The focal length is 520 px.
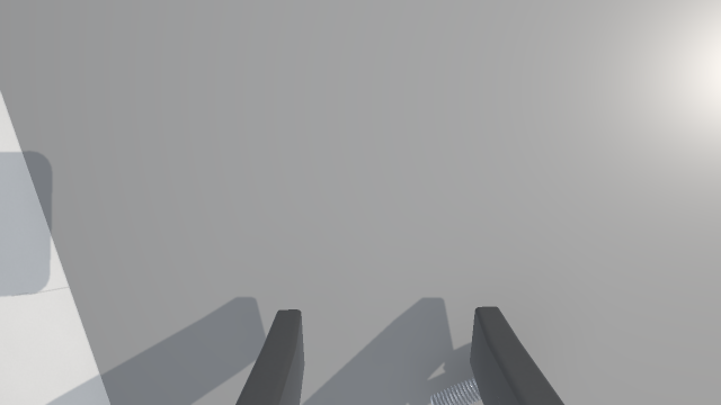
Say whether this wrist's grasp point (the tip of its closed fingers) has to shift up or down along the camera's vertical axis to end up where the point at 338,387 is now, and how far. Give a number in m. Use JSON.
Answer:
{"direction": "down", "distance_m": 0.025}

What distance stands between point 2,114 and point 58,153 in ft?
0.086

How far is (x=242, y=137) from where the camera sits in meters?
0.177

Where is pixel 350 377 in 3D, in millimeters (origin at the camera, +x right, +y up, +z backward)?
(-3, -62, -184)

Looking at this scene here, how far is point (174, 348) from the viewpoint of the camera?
0.624 ft

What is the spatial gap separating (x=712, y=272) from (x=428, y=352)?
9.5 centimetres

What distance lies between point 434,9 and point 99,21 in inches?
4.49

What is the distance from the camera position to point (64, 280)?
0.194 meters

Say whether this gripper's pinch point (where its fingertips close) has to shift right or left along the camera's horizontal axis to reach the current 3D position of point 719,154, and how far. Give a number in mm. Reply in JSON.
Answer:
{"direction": "right", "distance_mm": 103}

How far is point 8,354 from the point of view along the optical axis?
0.660 feet

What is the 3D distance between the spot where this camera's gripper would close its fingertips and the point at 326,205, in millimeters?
49

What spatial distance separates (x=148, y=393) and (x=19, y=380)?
2.13 inches

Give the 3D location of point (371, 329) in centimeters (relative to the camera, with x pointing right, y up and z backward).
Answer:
(0.4, -4.4, -18.1)

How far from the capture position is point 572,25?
161mm

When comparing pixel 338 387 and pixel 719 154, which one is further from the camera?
pixel 338 387

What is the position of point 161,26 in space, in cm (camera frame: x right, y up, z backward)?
(-6.7, 6.0, -17.5)

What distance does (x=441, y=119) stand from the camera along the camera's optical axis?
0.554 ft

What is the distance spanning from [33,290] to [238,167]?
0.096 m

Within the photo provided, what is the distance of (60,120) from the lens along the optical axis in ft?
0.603

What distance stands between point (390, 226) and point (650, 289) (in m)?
0.087

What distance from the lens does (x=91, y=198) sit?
186mm

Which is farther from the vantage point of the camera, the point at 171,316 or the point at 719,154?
the point at 171,316

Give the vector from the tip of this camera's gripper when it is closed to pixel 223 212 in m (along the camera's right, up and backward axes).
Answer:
(-0.056, 0.038, -0.024)

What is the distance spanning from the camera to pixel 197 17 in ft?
0.569
